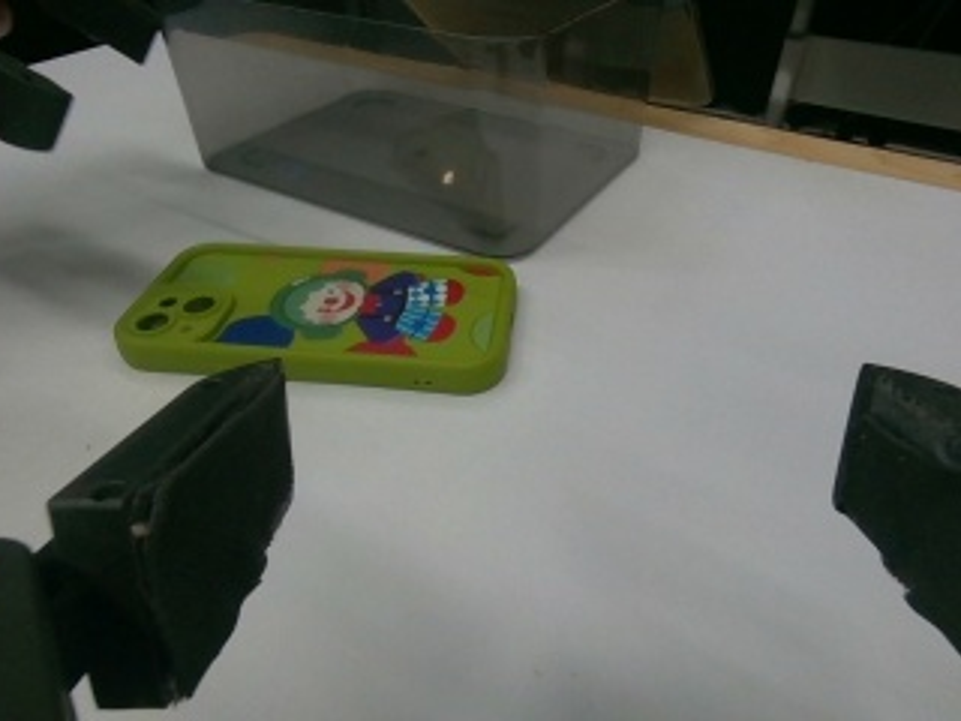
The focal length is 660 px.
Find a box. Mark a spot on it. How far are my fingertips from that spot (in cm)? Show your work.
Where the fingertips would meet: pixel (549, 398), depth: about 11.2 cm
Box: pixel (448, 133), depth: about 27.9 cm
Ahead = object depth - fingertip depth = 27.9 - 11.2 = 16.7 cm
Right of the fingertips: about -3.0 cm
Down from the fingertips: about -10.3 cm
Total distance = sqrt(ahead^2 + right^2 + down^2) = sqrt(16.7^2 + (-3.0)^2 + (-10.3)^2) = 19.8 cm
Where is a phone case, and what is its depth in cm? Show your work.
Pixel: (367, 319)
Edge pixels: (134, 306), (509, 327)
Size in pixels = sqrt((509 - 134)^2 + (327 - 306)^2) = 376 px
True size: about 15.0 cm
Distance = focal length * true size / size in pixels = 660 * 15.0 / 376 = 26.3 cm
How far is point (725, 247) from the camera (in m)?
0.318
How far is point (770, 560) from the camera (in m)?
0.186
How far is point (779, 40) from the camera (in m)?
1.530
